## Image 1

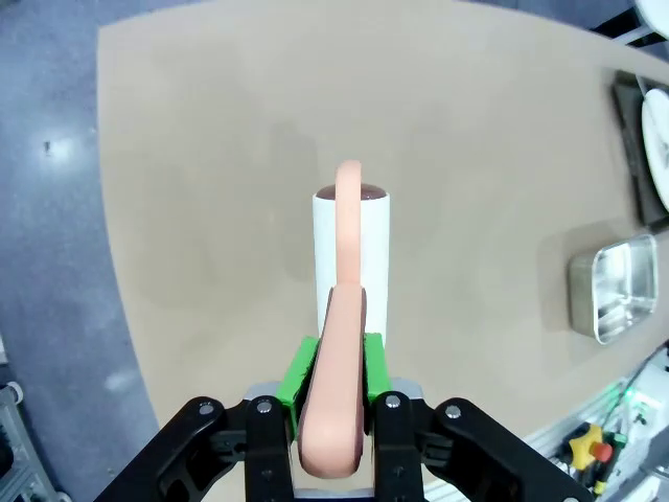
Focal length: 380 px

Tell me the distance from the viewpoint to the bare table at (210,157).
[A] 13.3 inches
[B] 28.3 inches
A
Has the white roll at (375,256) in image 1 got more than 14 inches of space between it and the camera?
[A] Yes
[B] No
B
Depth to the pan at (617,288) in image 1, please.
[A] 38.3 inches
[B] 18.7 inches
B
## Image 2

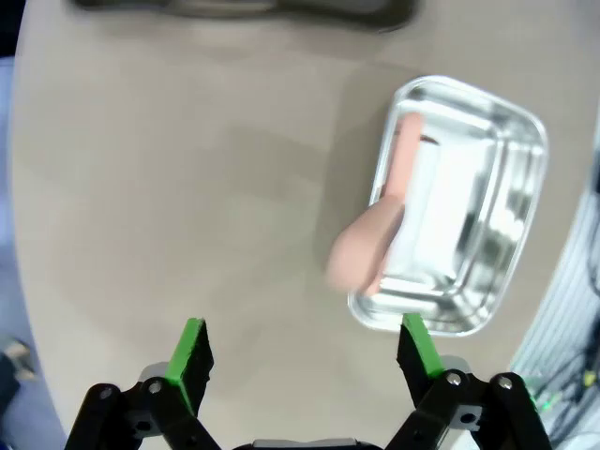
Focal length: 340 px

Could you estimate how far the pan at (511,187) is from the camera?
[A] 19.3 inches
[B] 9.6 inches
B
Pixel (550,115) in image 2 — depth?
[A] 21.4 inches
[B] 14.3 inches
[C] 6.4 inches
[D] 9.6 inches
D
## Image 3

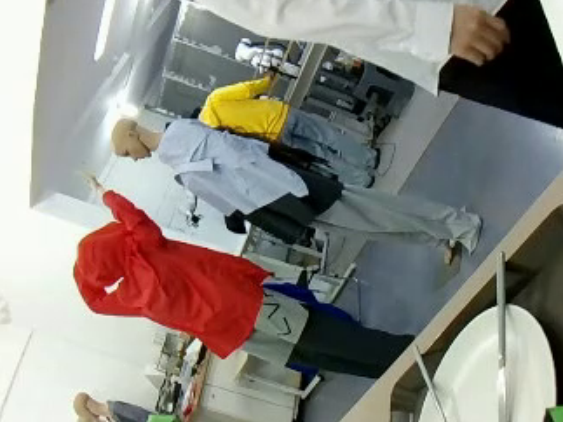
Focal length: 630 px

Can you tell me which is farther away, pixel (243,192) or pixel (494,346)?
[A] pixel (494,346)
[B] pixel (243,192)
B
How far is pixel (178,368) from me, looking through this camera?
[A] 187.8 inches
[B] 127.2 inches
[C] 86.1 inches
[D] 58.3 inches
A
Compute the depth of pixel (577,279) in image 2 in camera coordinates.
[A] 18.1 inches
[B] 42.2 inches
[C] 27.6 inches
A
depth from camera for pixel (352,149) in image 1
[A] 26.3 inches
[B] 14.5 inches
B
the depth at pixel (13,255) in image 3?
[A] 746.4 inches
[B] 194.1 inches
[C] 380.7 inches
B
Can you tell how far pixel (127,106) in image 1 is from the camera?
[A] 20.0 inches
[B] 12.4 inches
B
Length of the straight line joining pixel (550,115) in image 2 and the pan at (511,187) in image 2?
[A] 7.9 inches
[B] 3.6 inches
B
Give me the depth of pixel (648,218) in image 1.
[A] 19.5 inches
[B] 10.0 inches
A
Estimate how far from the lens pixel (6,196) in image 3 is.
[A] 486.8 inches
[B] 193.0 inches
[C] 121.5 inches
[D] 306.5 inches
B
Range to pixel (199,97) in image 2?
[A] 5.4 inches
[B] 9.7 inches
B
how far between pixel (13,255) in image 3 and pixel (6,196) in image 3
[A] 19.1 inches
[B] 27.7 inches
A
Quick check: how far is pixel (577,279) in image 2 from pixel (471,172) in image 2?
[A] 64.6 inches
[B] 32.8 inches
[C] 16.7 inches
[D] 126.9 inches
C
